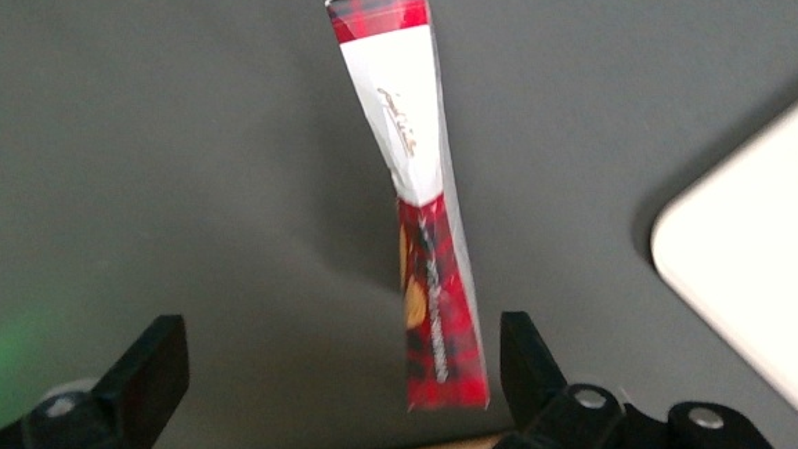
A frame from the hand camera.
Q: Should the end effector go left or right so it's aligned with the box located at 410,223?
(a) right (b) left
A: a
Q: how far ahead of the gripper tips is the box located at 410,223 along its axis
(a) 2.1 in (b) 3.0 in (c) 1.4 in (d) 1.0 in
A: b
